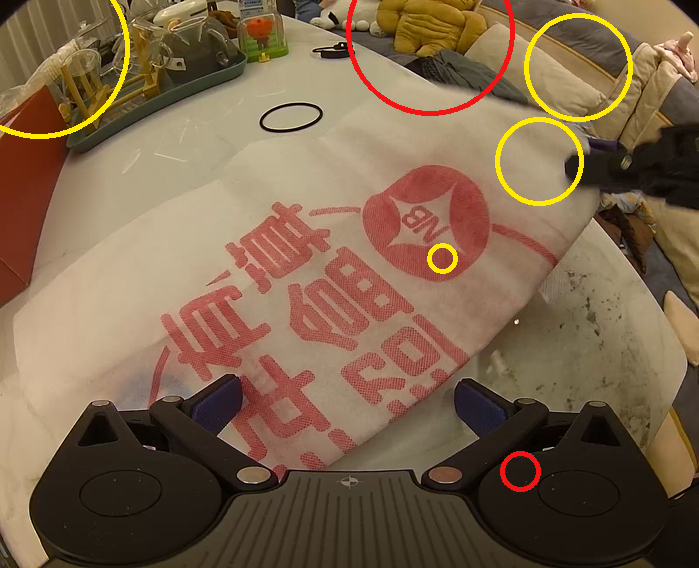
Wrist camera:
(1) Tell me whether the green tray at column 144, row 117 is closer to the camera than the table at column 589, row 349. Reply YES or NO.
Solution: NO.
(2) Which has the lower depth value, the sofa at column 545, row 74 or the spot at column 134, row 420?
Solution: The spot at column 134, row 420.
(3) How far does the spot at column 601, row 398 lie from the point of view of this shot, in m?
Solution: Approx. 0.157 m.
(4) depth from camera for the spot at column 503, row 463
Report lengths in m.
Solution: Approx. 0.062 m.
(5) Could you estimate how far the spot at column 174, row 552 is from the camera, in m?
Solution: Approx. 0.036 m.
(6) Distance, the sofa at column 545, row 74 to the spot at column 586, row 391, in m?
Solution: Approx. 1.127 m.
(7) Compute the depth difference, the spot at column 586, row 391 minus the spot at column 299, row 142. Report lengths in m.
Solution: Approx. -0.060 m.
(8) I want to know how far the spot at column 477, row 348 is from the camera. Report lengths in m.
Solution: Approx. 0.153 m.
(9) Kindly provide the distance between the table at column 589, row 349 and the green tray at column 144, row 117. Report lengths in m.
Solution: Approx. 0.491 m.
